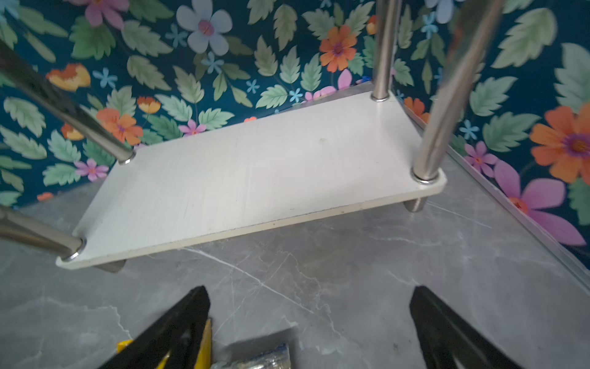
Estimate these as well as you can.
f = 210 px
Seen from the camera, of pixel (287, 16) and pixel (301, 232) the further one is pixel (287, 16).
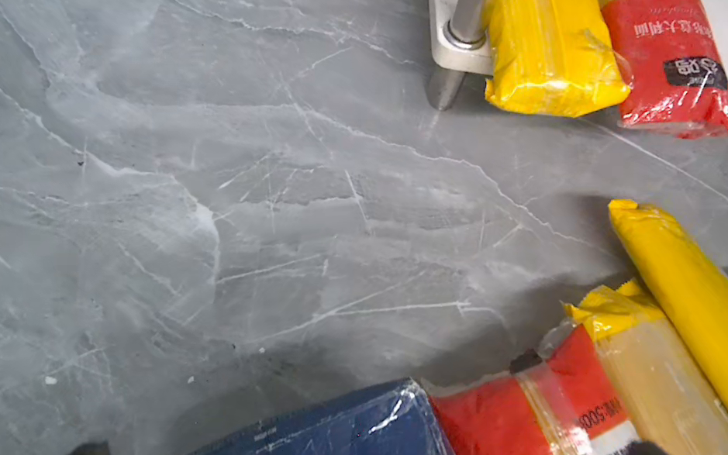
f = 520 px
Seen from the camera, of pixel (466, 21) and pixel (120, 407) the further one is pixel (466, 21).
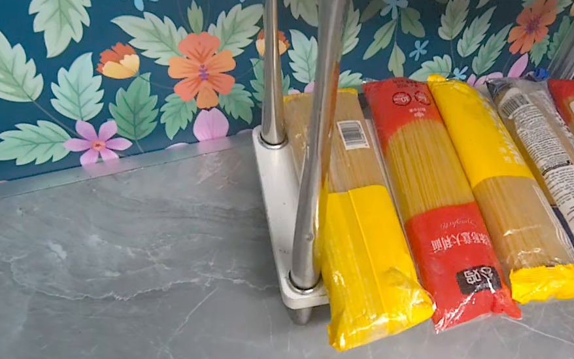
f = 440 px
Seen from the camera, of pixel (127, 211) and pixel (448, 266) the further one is pixel (127, 211).
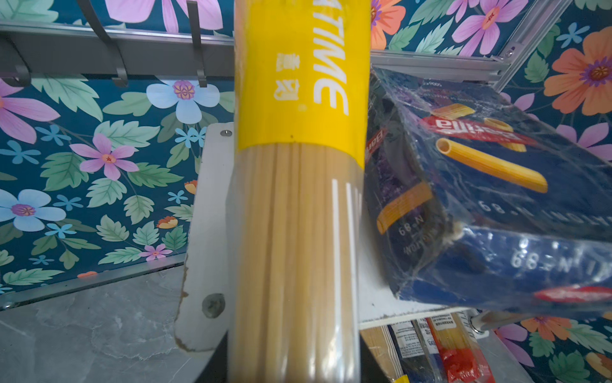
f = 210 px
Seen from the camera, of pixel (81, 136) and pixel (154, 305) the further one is pixel (154, 305).
